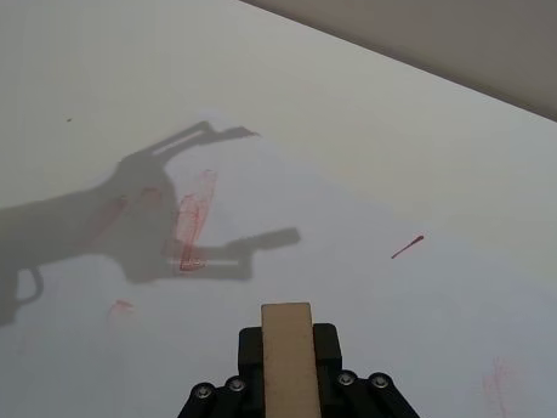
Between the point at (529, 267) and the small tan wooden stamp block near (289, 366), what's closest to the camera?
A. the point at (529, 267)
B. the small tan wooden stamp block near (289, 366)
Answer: B
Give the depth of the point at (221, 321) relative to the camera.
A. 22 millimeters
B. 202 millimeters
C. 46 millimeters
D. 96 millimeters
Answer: B
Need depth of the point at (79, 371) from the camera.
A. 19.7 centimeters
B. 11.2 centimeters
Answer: A
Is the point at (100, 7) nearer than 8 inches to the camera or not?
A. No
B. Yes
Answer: A
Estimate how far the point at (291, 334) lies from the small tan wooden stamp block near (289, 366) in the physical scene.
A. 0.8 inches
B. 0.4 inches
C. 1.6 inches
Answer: B
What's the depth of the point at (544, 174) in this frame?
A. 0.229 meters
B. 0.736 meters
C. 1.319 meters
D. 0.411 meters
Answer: A
